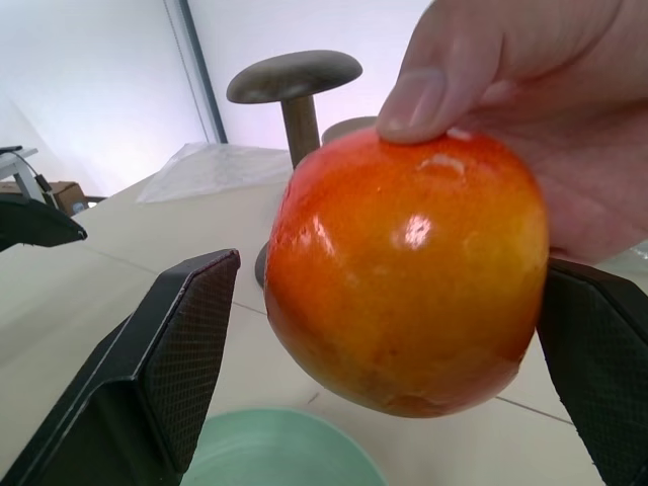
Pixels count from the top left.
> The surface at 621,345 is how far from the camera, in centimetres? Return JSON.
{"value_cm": 6.5}
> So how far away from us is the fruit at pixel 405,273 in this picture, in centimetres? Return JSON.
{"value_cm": 7.5}
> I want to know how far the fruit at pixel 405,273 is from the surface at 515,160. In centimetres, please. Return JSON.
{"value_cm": 3.7}
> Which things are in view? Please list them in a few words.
Hand, red-orange fruit, black gripper jaws, mushroom-shaped object, green round item, clear plastic
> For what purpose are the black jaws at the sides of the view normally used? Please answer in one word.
Gripping
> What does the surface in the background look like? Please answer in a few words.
Pale beige with thin dark lines
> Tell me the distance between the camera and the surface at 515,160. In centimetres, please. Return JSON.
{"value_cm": 8.6}
